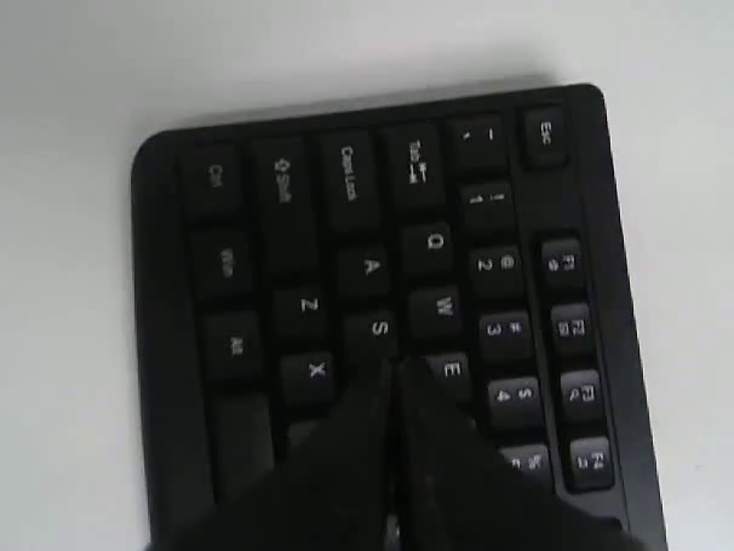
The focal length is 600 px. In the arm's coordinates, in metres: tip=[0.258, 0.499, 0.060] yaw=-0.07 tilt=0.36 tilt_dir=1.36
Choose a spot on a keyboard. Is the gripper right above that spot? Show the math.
Keyboard: pixel (445, 233)
Where the gripper would land: (376, 375)
Offset right in the image: about 0.018 m
Offset up in the image: about 0.043 m
Image right, in the arm's axes = (cos(yaw), sin(yaw)) = (cos(-0.07), sin(-0.07)) = (0.998, -0.070)
Image up, in the arm's axes = (-sin(yaw), cos(yaw)) = (0.070, 0.998)
Move = offset right * image right + offset up * image up = 0.018 * (0.998, -0.070) + 0.043 * (0.070, 0.998) = (0.021, 0.042) m
Target = tip + move = (0.258, 0.499) + (0.021, 0.042) = (0.279, 0.541) m
Distance to move = sqrt(0.021^2 + 0.042^2) = 0.047 m
Lined up (within 0.02 m)? 0.047 >= 0.02, so no
